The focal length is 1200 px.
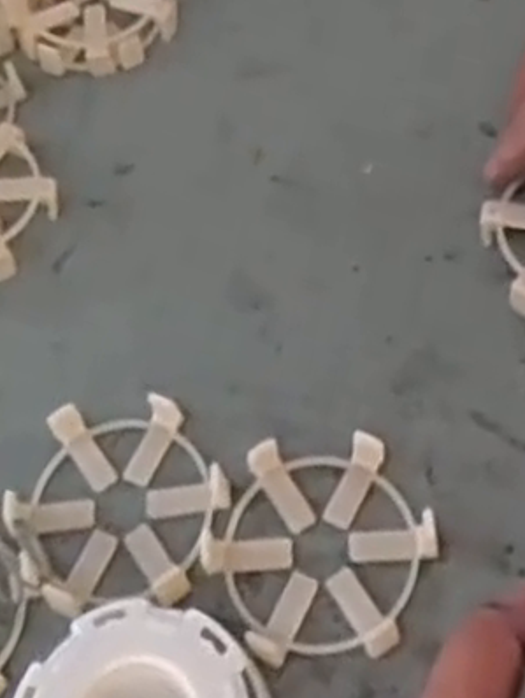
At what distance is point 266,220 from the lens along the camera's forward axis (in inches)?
16.21

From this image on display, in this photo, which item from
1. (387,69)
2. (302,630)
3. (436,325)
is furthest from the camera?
(387,69)

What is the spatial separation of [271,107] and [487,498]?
0.164 metres

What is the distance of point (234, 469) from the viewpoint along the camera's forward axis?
1.220 feet

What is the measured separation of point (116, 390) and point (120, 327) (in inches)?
0.88

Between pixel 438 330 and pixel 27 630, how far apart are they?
15.0 cm

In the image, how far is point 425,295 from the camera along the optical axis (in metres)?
0.389

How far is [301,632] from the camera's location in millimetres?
344

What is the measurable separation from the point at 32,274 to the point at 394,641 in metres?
0.172

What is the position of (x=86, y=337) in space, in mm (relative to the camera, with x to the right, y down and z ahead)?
(-57, -4, 397)

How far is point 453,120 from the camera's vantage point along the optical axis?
42.0 cm

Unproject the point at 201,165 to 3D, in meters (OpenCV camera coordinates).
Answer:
(-0.022, -0.066, 0.428)

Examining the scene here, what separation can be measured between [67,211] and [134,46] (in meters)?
0.073

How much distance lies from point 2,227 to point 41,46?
0.251 feet

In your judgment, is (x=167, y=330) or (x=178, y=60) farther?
(x=178, y=60)

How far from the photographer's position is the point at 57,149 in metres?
0.435

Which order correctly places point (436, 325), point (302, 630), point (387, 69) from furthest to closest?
1. point (387, 69)
2. point (436, 325)
3. point (302, 630)

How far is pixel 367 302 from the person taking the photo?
0.390 metres

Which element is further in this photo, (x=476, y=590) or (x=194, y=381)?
(x=194, y=381)

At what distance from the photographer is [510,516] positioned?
0.352 metres

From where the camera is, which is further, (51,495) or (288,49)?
(288,49)

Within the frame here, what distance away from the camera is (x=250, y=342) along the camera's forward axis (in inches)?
15.38

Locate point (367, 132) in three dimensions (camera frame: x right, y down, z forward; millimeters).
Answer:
(38, -78, 423)
